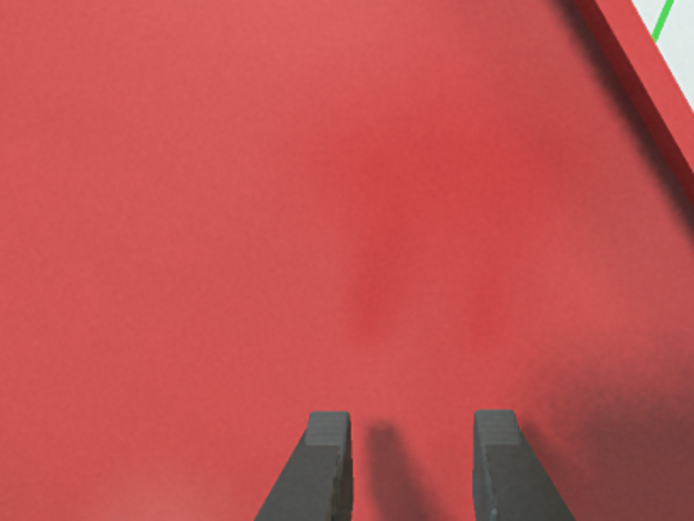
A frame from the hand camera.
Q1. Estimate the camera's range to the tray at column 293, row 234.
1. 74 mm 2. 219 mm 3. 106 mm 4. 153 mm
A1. 4

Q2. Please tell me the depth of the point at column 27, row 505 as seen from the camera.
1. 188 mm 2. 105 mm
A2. 1

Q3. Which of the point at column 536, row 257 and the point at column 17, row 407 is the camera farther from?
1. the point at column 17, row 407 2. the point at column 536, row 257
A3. 1

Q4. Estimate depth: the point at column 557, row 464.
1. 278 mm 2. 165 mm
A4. 2

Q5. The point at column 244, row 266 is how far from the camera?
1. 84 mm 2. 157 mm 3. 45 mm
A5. 2

